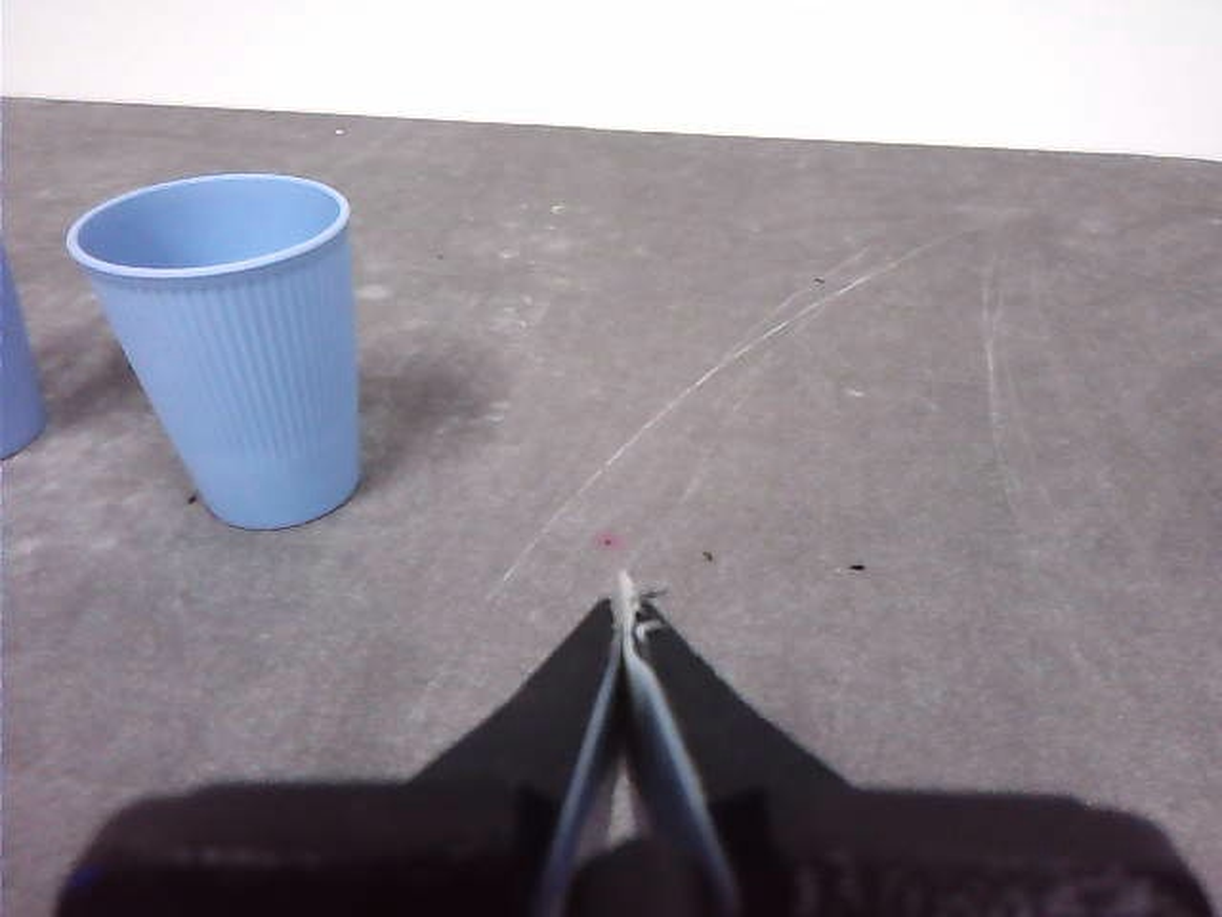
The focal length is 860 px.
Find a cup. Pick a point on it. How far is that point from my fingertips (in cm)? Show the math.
Where the fingertips would meet: pixel (625, 621), depth ≈ 13.4 cm
Cup: pixel (231, 344), depth ≈ 26.2 cm
Forward = object depth - fingertip depth = 26.2 - 13.4 = 12.8 cm
Right of the fingertips ≈ -11.9 cm
Down from the fingertips ≈ -5.9 cm
Distance = sqrt(forward^2 + right^2 + down^2) = sqrt(12.8^2 + (-11.9)^2 + (-5.9)^2) = 18.4 cm
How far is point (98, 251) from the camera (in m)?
0.266
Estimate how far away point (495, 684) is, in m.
0.258
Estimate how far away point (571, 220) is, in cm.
55.2
